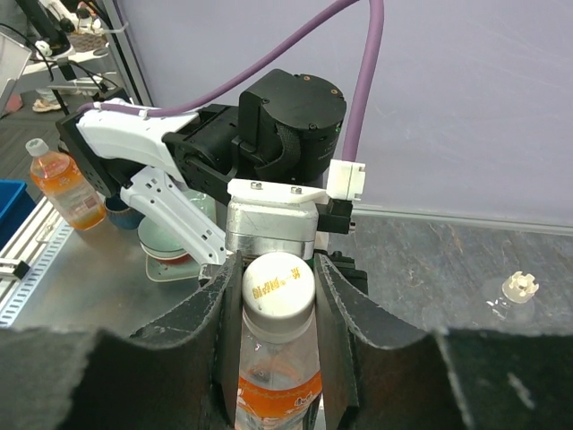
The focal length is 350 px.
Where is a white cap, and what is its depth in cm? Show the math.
Position in the image: (277, 279)
Endpoints: (278, 252), (278, 342)
Size in pixels = 342 - 252 = 90 px
Actual size ≈ 3.4 cm
Distance from the camera = focal length · actual size / size in pixels = 350 · 3.4 / 90 = 13.2 cm
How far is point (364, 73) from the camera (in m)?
0.166
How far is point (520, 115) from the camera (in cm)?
59.8
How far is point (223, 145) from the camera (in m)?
0.296
